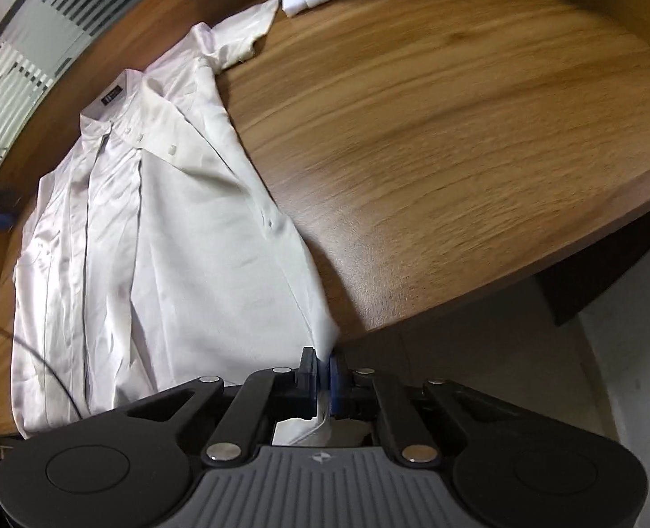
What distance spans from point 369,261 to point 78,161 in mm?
569

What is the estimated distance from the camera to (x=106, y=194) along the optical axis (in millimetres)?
330

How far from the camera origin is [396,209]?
0.172 metres

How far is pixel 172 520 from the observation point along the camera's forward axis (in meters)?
0.035

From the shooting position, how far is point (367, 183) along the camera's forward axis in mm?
185

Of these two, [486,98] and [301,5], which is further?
[301,5]

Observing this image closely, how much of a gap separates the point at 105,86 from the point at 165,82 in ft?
0.700

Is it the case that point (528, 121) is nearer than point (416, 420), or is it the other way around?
point (416, 420)

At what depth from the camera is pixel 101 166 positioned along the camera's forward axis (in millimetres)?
376

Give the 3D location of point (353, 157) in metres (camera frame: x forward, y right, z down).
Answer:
(0.195, 0.017, -0.065)

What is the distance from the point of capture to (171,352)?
191 millimetres

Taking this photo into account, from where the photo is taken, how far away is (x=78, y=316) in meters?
0.267

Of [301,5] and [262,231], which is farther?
[301,5]

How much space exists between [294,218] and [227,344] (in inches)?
3.28

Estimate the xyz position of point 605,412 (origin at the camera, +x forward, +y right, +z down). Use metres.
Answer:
(0.551, 0.708, 0.367)

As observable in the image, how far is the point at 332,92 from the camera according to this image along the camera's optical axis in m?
0.222

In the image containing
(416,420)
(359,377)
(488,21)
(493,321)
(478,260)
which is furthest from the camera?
(493,321)

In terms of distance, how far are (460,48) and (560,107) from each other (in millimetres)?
88

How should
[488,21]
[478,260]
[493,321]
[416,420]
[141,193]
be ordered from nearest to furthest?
[416,420] → [478,260] → [488,21] → [141,193] → [493,321]

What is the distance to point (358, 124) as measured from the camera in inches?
7.94

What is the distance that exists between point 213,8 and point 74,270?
458mm

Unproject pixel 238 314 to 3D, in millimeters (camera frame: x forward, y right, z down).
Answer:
(179, -48, 28)

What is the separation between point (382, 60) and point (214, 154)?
15.0 centimetres
